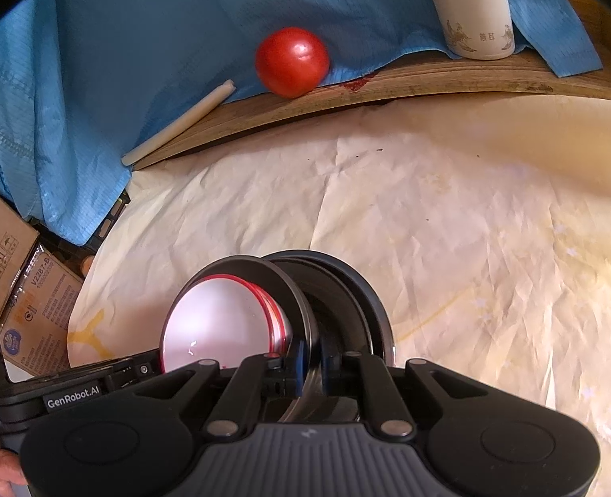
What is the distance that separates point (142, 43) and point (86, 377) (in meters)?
0.38

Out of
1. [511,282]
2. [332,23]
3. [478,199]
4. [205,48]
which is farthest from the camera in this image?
[205,48]

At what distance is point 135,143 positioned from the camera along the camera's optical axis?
1.321ft

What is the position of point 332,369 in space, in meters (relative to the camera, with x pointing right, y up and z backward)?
(0.010, -0.042, -0.097)

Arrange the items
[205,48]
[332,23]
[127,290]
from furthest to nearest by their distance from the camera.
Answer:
[127,290]
[205,48]
[332,23]

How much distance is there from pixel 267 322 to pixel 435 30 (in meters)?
0.28

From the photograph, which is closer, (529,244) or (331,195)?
(529,244)

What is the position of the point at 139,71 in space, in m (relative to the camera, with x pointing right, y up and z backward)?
(-0.225, 0.246, -0.303)

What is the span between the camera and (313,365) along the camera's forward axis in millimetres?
129

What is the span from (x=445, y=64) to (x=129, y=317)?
0.44 metres

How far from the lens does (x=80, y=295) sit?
37.8 centimetres

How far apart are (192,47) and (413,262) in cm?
34.8

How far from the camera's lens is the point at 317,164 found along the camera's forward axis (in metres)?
0.30

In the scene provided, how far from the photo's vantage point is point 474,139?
0.702 ft

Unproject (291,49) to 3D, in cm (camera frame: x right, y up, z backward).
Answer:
(-1.3, 17.5, -21.7)

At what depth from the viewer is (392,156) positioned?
0.26 metres

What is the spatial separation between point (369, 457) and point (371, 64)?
287 mm

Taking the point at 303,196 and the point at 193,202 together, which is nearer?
the point at 303,196

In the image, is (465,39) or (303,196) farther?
(303,196)

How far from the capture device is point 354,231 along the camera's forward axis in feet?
0.78

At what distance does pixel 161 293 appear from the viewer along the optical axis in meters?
0.32

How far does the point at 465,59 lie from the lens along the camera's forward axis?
0.610 feet

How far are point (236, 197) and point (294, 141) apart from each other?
9.3cm
